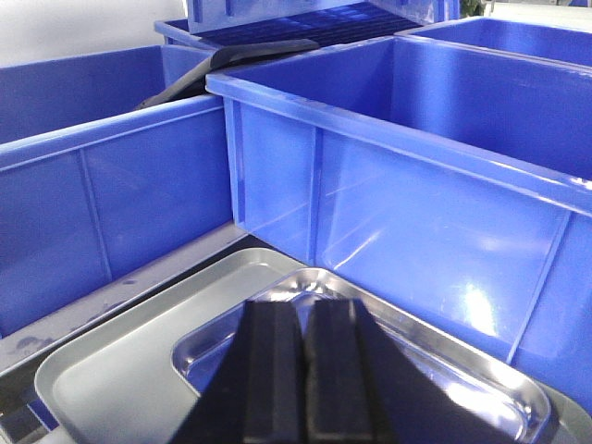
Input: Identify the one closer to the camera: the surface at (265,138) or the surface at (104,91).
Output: the surface at (265,138)
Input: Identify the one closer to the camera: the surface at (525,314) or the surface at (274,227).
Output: the surface at (525,314)
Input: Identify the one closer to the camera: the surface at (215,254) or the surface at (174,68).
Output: the surface at (215,254)
